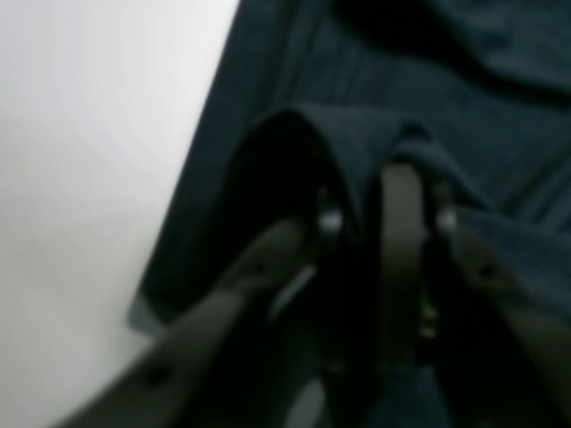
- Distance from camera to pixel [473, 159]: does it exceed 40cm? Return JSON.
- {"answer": false}
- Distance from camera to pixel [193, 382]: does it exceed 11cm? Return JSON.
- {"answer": false}
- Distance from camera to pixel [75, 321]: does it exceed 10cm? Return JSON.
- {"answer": true}
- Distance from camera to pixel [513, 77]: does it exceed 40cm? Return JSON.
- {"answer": false}
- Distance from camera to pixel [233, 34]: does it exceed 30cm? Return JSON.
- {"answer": false}
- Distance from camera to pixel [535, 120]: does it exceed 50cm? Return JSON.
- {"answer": false}
